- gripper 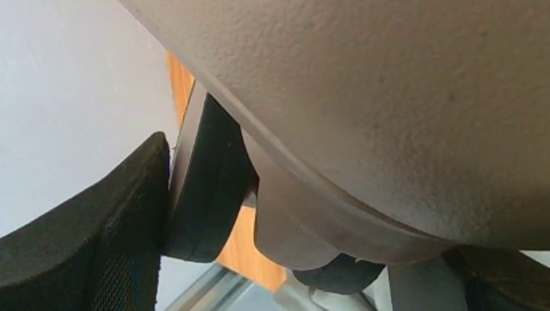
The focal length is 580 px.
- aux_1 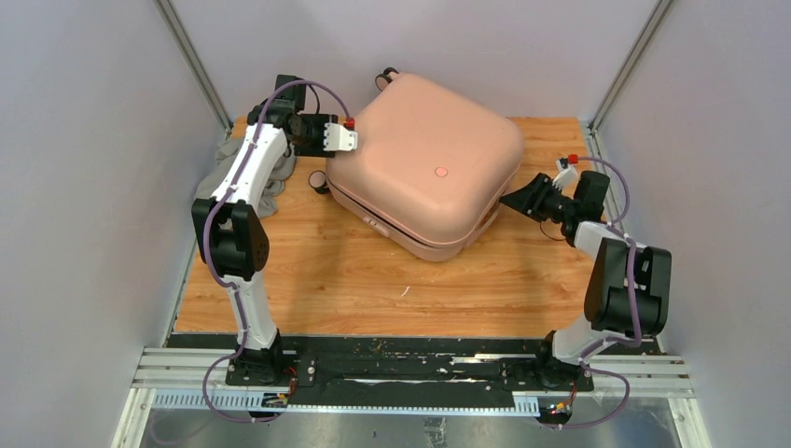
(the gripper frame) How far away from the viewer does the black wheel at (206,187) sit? 4.6 in
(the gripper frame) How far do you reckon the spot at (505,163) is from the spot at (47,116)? 14.9 in
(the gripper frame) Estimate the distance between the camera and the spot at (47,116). 15.7 in
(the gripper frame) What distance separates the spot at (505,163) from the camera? 2.6 in
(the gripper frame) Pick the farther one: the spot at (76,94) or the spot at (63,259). The spot at (76,94)
